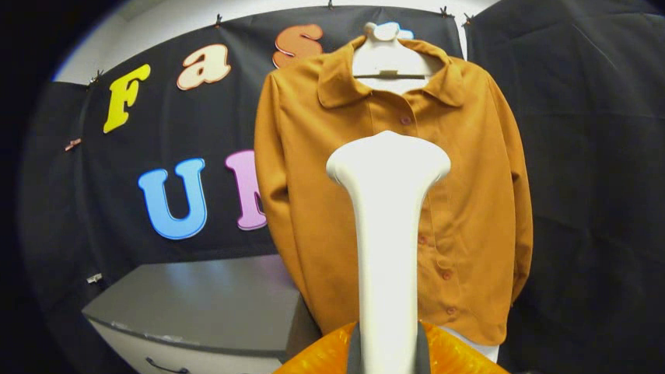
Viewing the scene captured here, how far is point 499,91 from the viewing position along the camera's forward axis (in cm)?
38.2

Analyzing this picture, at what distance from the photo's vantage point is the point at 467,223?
367 millimetres

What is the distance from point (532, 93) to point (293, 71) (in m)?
0.820

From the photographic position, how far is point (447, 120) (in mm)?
369

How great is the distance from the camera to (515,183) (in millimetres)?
373

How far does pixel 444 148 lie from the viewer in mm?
369

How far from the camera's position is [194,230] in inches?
35.22

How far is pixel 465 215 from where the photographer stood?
0.367 metres

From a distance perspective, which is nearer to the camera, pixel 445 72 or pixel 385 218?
pixel 385 218

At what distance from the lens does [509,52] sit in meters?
0.720

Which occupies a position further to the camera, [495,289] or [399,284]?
[495,289]

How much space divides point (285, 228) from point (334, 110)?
0.214m

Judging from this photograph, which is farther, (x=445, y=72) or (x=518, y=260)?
(x=518, y=260)

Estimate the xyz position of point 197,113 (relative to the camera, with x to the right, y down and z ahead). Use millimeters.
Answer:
(-548, -337, 867)

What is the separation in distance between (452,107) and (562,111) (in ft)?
1.810

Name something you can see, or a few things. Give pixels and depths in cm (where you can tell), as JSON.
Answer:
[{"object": "grey cabinet", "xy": [198, 314], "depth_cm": 30.7}, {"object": "white hanger", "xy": [389, 57]}, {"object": "orange-brown buttoned shirt", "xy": [478, 182], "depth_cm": 36.7}, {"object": "white garment steamer", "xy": [387, 251], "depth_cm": 12.6}]

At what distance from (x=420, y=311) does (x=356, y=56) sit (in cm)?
51.3

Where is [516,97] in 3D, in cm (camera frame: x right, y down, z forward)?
(67.0, -43.1, 74.0)
